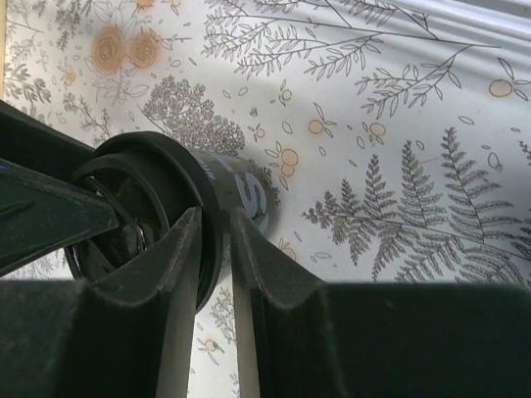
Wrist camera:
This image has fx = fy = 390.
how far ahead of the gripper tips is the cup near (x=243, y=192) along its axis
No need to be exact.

3 cm

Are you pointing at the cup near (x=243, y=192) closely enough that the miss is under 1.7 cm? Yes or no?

no

